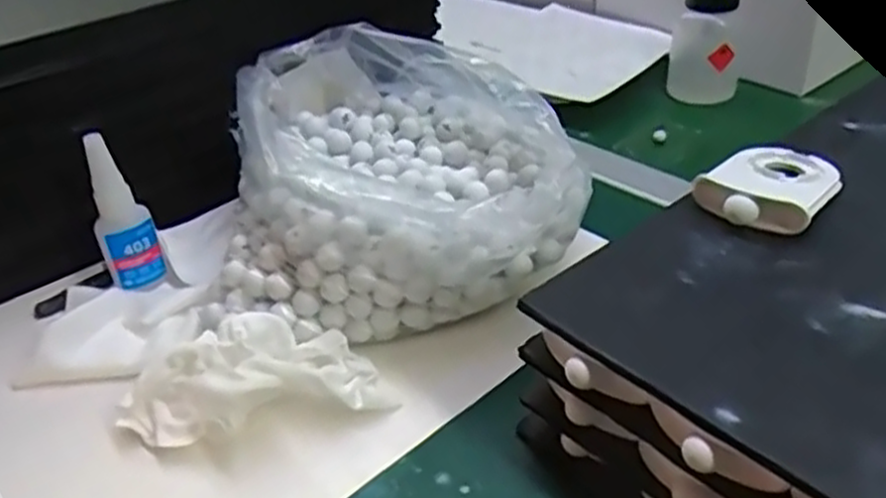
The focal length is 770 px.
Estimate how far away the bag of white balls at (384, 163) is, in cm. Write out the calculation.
Edge pixels: (239, 188), (592, 188)
Actual size ≈ 23.4 cm
Size in the image = 592 − 239 = 353 px
Distance from the camera = focal length × actual size ÷ size in the image = 770 × 23.4 ÷ 353 = 51.0 cm
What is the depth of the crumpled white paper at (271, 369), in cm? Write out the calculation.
Edge pixels: (116, 420), (377, 372)
Actual size ≈ 14.0 cm
Size in the image = √((377 − 116)² + (420 − 372)²) = 265 px
Distance from the camera = focal length × actual size ÷ size in the image = 770 × 14.0 ÷ 265 = 40.7 cm
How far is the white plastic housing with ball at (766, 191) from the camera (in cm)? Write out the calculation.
Edge pixels: (700, 174), (828, 202)
Actual size ≈ 6.9 cm
Size in the image = √((828 − 700)² + (202 − 174)²) = 131 px
Distance from the camera = focal length × actual size ÷ size in the image = 770 × 6.9 ÷ 131 = 40.6 cm
